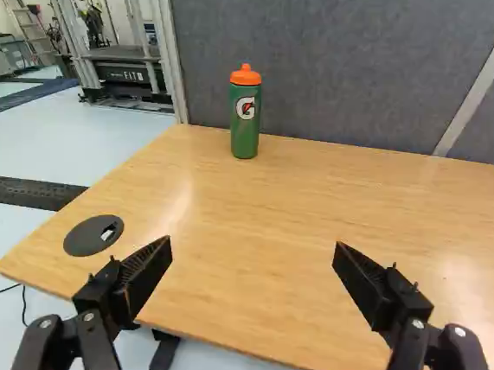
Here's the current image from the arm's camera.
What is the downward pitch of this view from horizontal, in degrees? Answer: 38 deg
